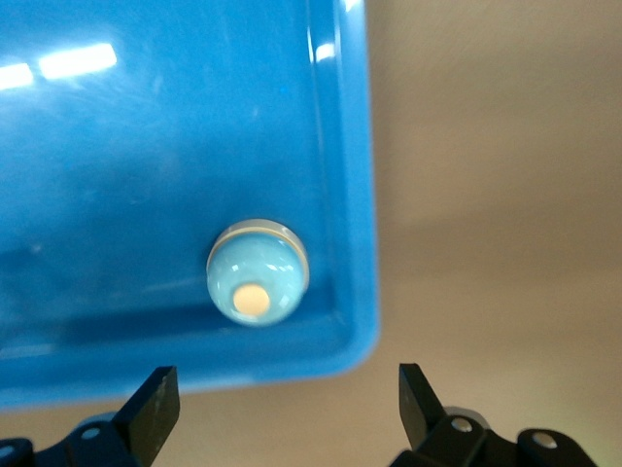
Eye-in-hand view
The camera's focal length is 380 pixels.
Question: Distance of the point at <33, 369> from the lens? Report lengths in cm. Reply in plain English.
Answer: The estimated depth of the point at <33, 369> from the camera is 25.9 centimeters.

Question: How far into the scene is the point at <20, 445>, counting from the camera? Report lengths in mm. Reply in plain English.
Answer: From where the picture was taken, the point at <20, 445> is about 98 millimeters away.

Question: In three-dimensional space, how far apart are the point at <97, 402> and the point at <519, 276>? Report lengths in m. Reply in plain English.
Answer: A string stretched from the point at <97, 402> to the point at <519, 276> would measure 0.330 meters.

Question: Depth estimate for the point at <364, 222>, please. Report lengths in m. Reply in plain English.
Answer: Relative to the camera, the point at <364, 222> sits at a depth of 0.208 meters.

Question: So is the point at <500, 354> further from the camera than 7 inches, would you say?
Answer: Yes

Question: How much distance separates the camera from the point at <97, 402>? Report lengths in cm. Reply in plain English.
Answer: The range from the camera to the point at <97, 402> is 29.0 centimeters.

